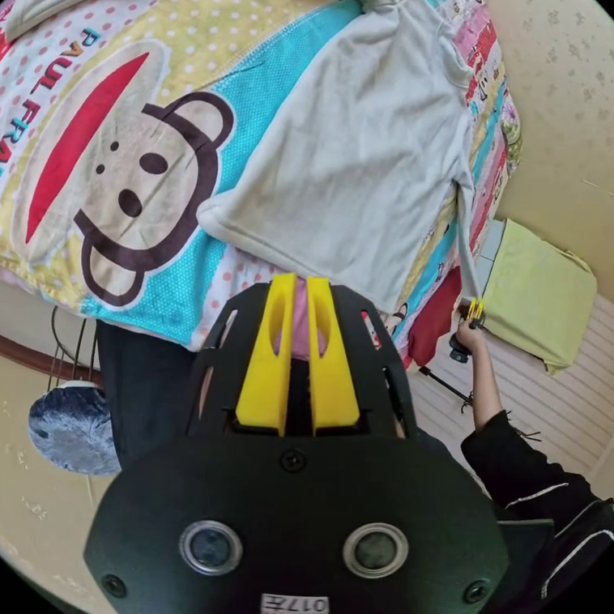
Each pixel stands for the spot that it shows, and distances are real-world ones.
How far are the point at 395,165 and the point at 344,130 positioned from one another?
0.150 m

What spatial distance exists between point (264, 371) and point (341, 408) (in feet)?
0.093

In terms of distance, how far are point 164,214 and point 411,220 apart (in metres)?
0.471

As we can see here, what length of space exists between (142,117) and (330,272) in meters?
0.303

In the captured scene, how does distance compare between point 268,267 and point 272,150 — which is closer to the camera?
point 272,150

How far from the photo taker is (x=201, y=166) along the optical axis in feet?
0.573

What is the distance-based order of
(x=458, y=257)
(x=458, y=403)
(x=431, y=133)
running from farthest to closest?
(x=458, y=403), (x=458, y=257), (x=431, y=133)

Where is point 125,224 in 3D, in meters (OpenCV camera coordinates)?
(-0.160, -0.068, 0.153)

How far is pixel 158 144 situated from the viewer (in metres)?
0.139

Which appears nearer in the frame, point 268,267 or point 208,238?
point 208,238

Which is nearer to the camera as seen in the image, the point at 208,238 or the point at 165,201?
the point at 165,201

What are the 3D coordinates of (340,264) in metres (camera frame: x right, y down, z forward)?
(0.053, -0.067, 0.354)

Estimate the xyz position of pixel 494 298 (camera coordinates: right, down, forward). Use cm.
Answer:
(165.7, -3.2, 162.2)

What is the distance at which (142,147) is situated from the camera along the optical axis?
0.431 ft

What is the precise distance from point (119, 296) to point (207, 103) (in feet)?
0.652

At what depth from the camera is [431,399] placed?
7.267 feet

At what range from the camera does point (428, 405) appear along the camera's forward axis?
2216 mm

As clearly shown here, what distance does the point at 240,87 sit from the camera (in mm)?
151

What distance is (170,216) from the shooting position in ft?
0.587

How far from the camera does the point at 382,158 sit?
11.97 inches

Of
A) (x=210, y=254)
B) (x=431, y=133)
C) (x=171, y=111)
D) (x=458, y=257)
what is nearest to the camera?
(x=171, y=111)

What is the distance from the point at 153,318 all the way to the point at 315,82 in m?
0.310

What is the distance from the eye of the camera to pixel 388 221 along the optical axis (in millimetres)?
401
